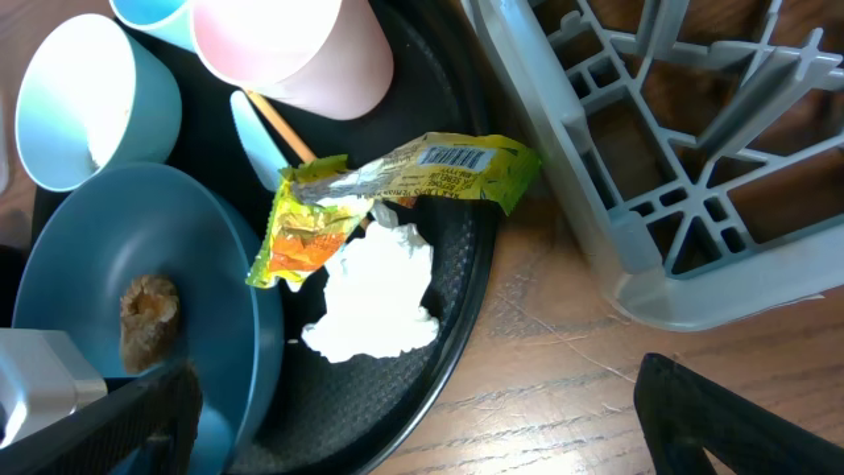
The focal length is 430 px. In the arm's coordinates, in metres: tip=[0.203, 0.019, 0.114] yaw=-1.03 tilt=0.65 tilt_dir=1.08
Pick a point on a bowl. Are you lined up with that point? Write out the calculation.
Bowl: at (141, 223)
Going straight down, the gripper lands at: (511, 335)
Gap right in the picture ≈ -0.243 m
Gap up in the picture ≈ 0.064 m
Picture right, in the arm's axes = (cos(yaw), sin(yaw)) = (cos(-1.03), sin(-1.03)) = (0.515, -0.857)
Picture up, in the arm's axes = (-sin(yaw), cos(yaw)) = (0.857, 0.515)
Move = gap right · picture right + gap up · picture up = -0.243 · (0.515, -0.857) + 0.064 · (0.857, 0.515) = (-0.070, 0.241) m
Goal = tip + move = (0.203, 0.019) + (-0.070, 0.241) = (0.133, 0.260) m
Length of the move = √((-0.070)² + 0.241²) = 0.251 m
Lined up (within 0.02 m)? 0.251 ≥ 0.02, so no
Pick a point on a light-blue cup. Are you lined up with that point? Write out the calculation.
Light-blue cup: at (98, 114)
Going straight down, the gripper lands at: (511, 335)
Gap right in the picture ≈ -0.305 m
Gap up in the picture ≈ 0.152 m
Picture right, in the arm's axes = (cos(yaw), sin(yaw)) = (cos(-1.03), sin(-1.03)) = (0.515, -0.857)
Picture up, in the arm's axes = (-sin(yaw), cos(yaw)) = (0.857, 0.515)
Move = gap right · picture right + gap up · picture up = -0.305 · (0.515, -0.857) + 0.152 · (0.857, 0.515) = (-0.027, 0.340) m
Goal = tip + move = (0.203, 0.019) + (-0.027, 0.340) = (0.176, 0.359) m
Length of the move = √((-0.027)² + 0.340²) = 0.341 m
Lined up (within 0.02 m)? 0.341 ≥ 0.02, so no
